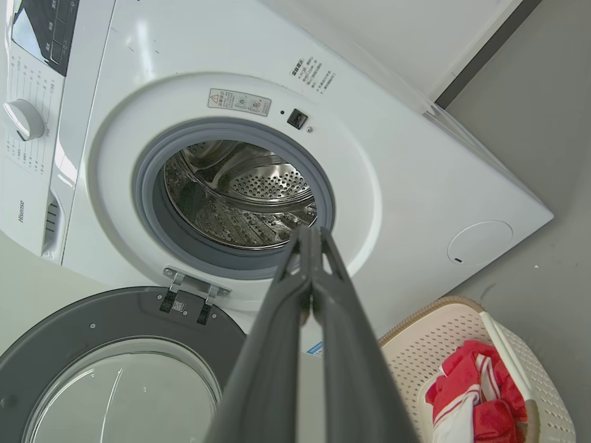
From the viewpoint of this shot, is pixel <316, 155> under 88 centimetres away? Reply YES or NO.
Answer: YES.
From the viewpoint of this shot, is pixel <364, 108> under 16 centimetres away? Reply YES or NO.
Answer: NO.
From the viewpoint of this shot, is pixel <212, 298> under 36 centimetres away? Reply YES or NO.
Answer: NO.
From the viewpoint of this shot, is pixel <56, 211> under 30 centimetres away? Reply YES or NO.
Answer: NO.
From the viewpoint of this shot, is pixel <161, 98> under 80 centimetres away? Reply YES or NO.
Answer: YES.
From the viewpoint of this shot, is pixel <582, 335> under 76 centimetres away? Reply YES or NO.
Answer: YES.
